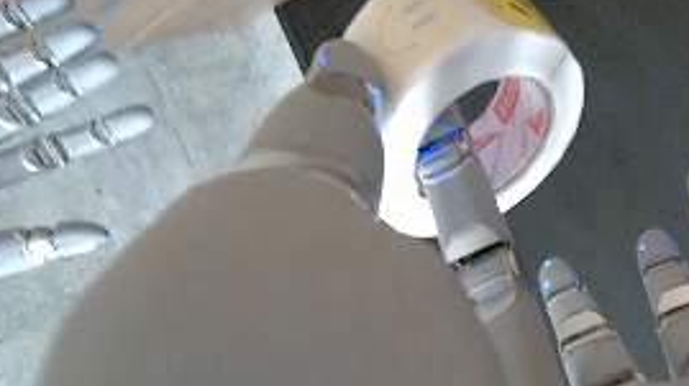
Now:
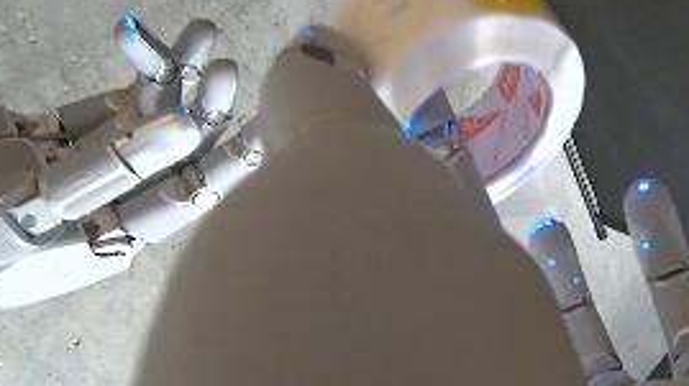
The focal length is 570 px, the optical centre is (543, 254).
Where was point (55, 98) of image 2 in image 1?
out of view
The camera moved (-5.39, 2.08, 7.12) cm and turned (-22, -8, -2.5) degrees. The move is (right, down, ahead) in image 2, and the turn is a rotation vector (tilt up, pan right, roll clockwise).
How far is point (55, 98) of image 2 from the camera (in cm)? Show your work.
In image 1: out of view, so can't triangulate
Estimated depth ~ 66.4 cm
